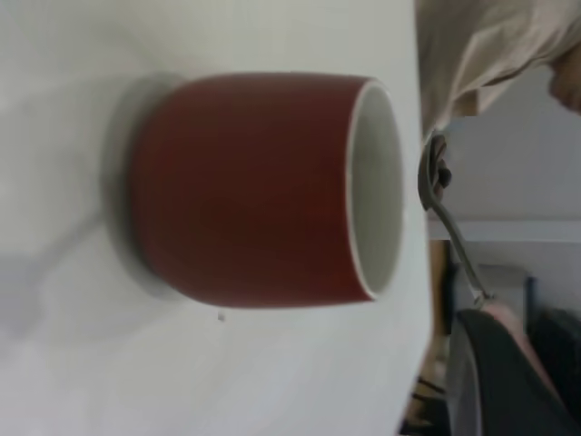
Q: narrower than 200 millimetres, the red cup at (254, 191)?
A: yes
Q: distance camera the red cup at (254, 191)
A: 18.7 centimetres
